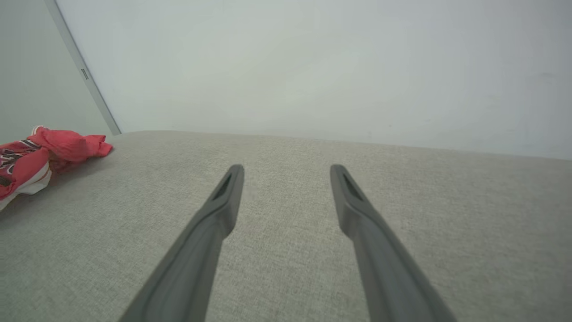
Along the camera's viewing axis, the pale wall at (312, 67) is 474 mm out.
The distance of the point at (489, 74) from the point at (220, 62) is about 567 mm.
A straight line from the pale wall at (312, 67) to the point at (498, 240) would be 422 mm long.
The point at (220, 62) has a depth from the camera of 559 mm.
The picture puts the point at (453, 153) at a depth of 287 mm.
